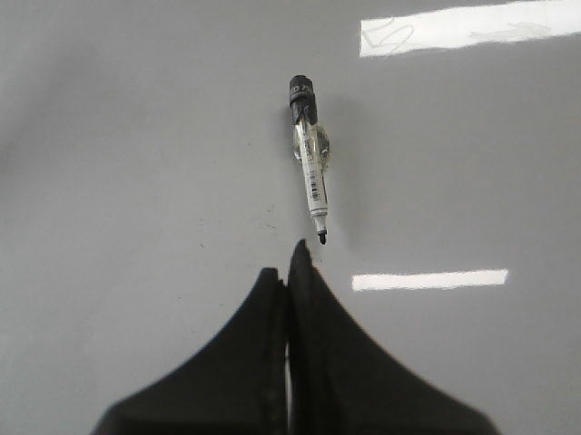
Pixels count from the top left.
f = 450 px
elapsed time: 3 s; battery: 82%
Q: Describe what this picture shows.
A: A black and white marker with its dark tip pointing down is against a plain grey surface with two bright white strips, and a dark, blurry gripper reaches up from the bottom edge.
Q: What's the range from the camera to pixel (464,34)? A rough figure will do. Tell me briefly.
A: The depth of pixel (464,34) is 0.38 m.
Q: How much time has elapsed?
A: The elapsed time is 3 s.
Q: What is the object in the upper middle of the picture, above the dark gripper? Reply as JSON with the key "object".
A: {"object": "marker"}
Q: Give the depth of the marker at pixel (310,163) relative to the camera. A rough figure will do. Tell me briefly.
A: Seen from the camera, the marker at pixel (310,163) lies at a depth of 0.35 m.
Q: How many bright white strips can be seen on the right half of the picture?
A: There are two bright white strips.
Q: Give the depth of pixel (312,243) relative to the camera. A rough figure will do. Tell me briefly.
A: Pixel (312,243) appears at a camera distance of 0.35 m.
